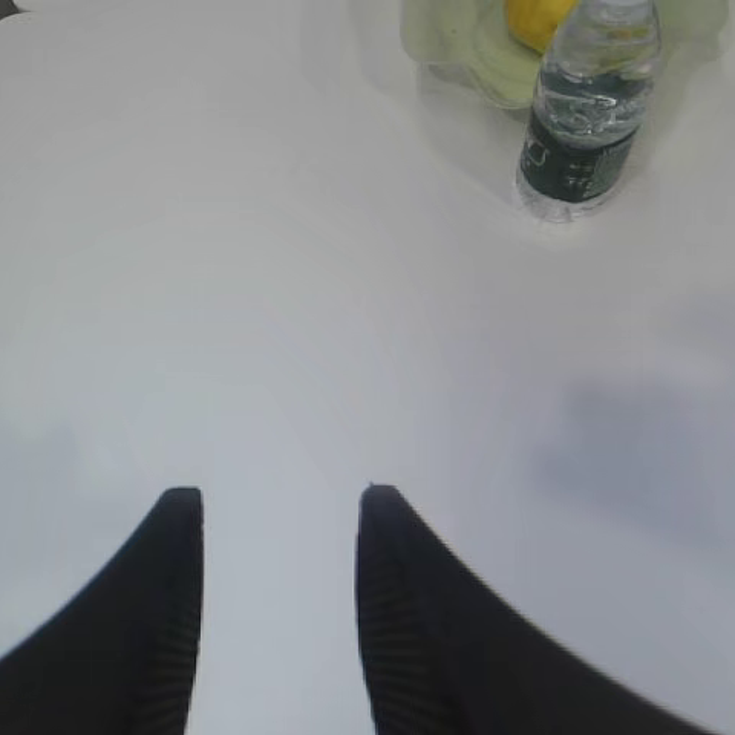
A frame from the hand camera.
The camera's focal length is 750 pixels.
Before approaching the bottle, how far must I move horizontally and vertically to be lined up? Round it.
0.16 meters to the right; 0.07 meters up
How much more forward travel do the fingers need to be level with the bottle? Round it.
0.31 meters
